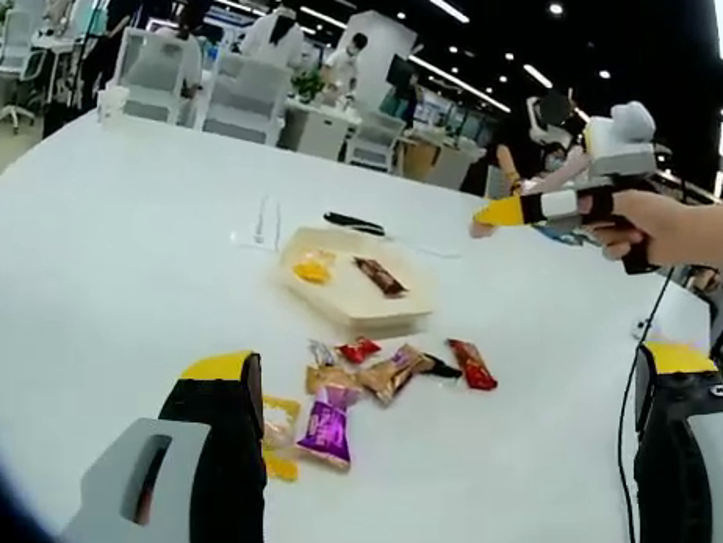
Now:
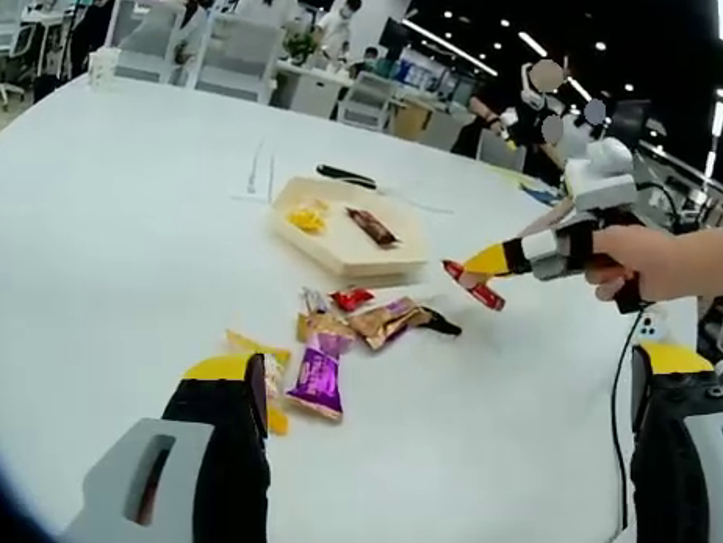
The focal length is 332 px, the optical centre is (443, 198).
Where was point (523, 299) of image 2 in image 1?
[531, 343]
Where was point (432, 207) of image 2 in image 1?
[440, 251]
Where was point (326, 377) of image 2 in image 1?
[334, 429]
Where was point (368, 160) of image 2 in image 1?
[376, 205]
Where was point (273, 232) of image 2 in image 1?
[279, 283]
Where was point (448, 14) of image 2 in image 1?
[453, 49]
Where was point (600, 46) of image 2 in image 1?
[604, 74]
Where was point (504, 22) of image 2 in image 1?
[509, 55]
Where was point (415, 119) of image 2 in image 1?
[424, 156]
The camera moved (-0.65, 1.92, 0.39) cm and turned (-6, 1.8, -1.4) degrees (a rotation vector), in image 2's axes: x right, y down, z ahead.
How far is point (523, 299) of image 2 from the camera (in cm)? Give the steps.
Match in image 1: (531, 343)
Lens distortion: too large to triangulate
Depth ~ 46.8 cm
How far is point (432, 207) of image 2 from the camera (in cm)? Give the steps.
Match in image 1: (440, 251)
Lens distortion: small
Without the rotation = (440, 251) rotated by (6, -1.8, 1.4) degrees = (429, 216)
Shift in y = 216 - 207 = 9 px, too small to triangulate
Depth ~ 67.9 cm
